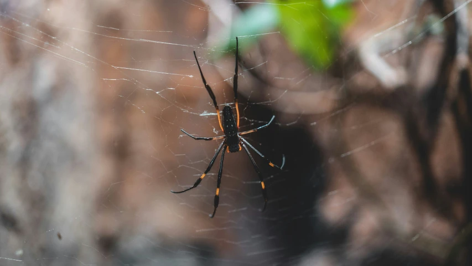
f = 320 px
depth to pixel (317,176) - 0.228 meters
depth of the spider near (230,138) - 0.173 meters
measured distance pixel (48,80) to the spider near (230,138) - 0.125 meters
lens-to-pixel (343,139) distance - 0.231 meters
